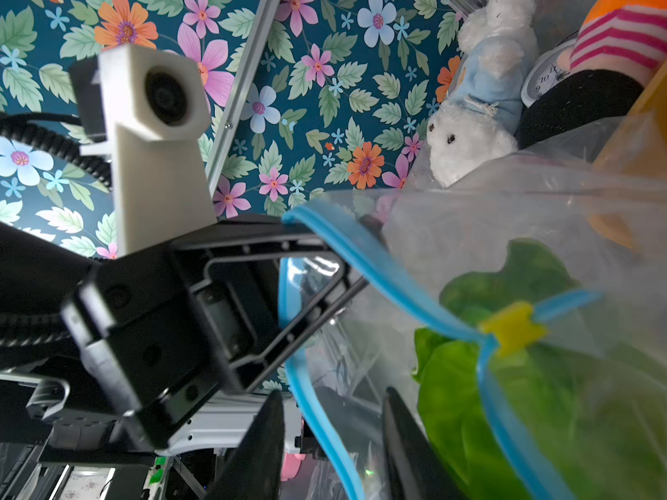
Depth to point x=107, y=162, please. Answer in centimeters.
11.5 centimeters

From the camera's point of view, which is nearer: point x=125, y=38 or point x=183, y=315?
Point x=183, y=315

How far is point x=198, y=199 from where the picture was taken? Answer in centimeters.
13.8 centimeters

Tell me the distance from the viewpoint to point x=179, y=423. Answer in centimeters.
11.2 centimeters

